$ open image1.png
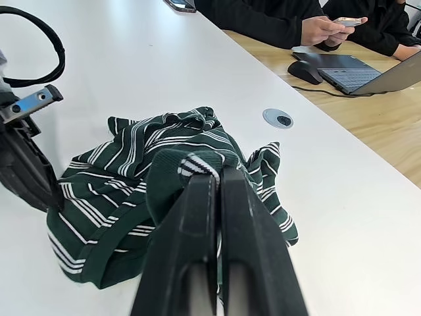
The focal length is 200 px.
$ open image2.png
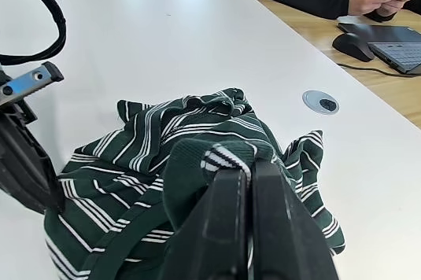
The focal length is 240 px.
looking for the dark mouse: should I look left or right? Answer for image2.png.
right
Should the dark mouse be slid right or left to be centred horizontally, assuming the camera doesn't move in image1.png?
left
